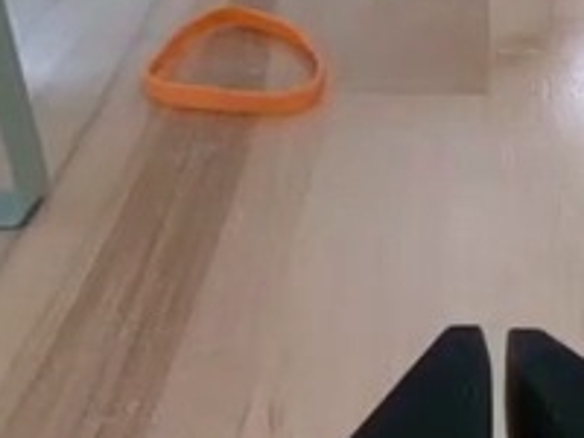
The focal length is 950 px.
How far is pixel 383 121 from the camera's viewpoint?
26.8 cm

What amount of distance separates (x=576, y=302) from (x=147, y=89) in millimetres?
153

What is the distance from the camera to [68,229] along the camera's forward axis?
0.242 meters

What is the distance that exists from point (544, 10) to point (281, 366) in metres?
0.182

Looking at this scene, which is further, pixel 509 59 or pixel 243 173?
pixel 509 59

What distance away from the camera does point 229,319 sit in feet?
0.685

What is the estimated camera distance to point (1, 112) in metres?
0.229

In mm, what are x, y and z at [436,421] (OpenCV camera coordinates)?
(12, 17, 79)

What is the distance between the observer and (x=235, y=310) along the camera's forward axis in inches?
8.31

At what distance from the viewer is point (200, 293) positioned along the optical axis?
0.712 ft

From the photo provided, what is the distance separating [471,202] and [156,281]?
7.8cm

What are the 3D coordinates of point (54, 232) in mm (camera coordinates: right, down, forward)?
(-57, 3, 242)

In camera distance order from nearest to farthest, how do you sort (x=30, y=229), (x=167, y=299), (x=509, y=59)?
(x=167, y=299) → (x=30, y=229) → (x=509, y=59)

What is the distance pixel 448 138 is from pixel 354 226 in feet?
0.150

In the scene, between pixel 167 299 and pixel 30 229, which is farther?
pixel 30 229

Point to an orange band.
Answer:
[237, 59]

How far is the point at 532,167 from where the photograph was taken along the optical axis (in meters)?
0.243

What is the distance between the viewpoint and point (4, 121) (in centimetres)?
22.9
